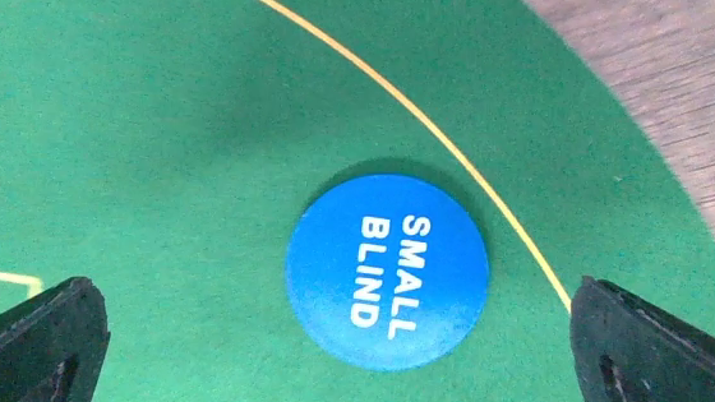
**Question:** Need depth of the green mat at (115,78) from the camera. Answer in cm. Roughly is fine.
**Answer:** 13 cm, roughly.

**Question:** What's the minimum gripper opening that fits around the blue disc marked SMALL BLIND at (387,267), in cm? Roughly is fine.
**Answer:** 5 cm or so.

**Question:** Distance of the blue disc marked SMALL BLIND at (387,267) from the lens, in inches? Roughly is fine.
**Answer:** That's 5 in.

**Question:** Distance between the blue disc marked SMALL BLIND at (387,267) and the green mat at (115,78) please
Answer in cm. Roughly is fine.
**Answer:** Roughly 8 cm in a straight line.

